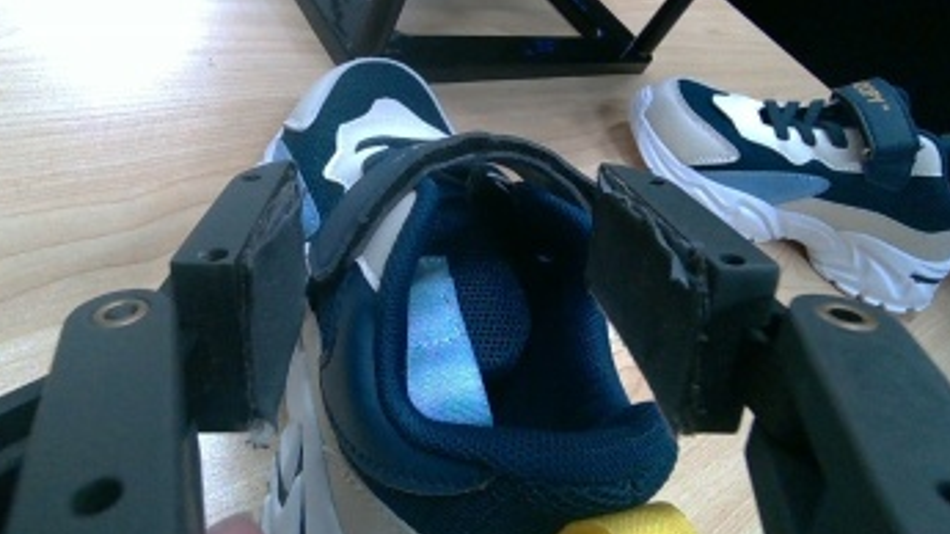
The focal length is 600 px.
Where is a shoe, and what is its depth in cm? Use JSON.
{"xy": [821, 174], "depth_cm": 33.2}
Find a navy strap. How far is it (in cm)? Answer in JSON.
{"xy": [879, 103], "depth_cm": 33.6}
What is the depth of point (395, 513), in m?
0.12
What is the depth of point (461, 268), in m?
0.17
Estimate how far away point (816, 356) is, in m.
0.06
